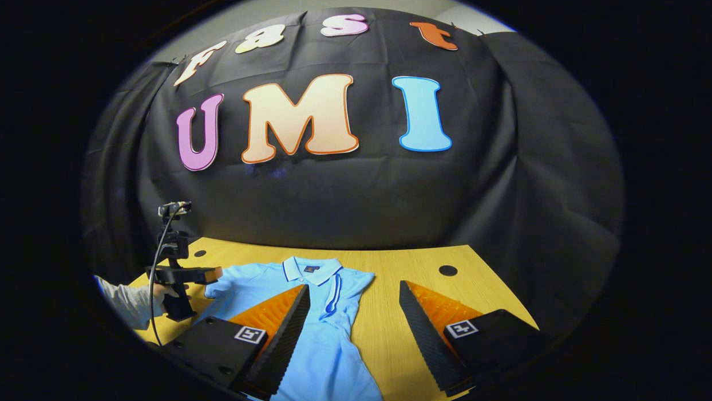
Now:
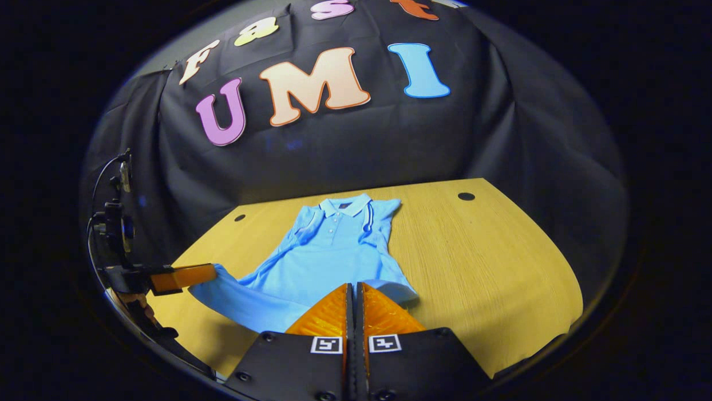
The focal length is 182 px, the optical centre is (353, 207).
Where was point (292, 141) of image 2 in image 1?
[263, 182]
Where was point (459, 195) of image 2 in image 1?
[441, 268]
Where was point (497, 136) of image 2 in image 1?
[491, 197]
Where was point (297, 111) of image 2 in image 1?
[272, 149]
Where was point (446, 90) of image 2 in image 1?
[447, 143]
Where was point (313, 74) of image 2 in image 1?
[299, 105]
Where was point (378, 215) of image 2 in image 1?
[345, 290]
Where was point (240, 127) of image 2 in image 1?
[210, 155]
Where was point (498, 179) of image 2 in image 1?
[483, 246]
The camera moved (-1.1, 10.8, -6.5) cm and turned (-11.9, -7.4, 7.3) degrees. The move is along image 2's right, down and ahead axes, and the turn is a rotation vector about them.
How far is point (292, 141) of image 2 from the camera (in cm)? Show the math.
Same point in image 1: (263, 182)
Lens distortion: too large to triangulate
Depth by eye ~ 58.2 cm
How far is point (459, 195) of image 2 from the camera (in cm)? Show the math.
Same point in image 1: (441, 268)
Lens distortion: too large to triangulate
Depth by eye ~ 50.7 cm
